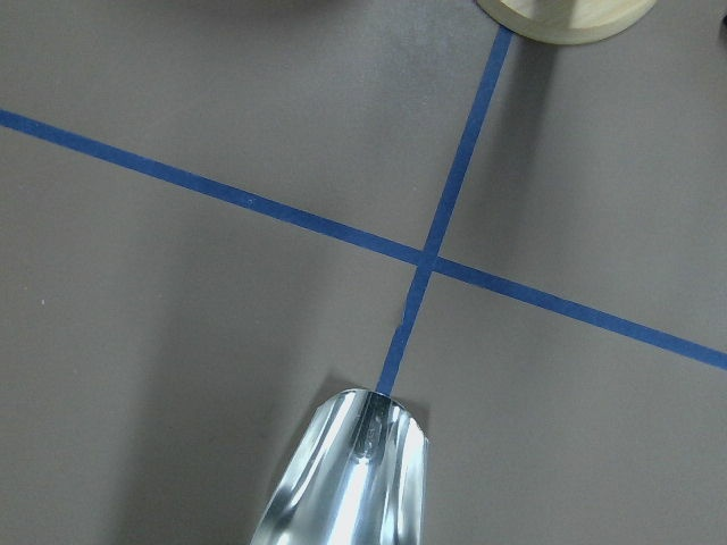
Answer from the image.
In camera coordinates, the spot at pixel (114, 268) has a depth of 12.9 in.
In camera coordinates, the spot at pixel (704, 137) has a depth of 13.2 in.
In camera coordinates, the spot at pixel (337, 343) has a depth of 13.0 in.
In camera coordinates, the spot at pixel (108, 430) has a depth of 12.9 in.
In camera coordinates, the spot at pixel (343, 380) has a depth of 13.0 in.
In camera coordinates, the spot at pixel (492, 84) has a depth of 13.1 in.
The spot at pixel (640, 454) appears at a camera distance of 13.2 in.
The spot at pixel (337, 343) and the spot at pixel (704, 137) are 10.6 in apart.
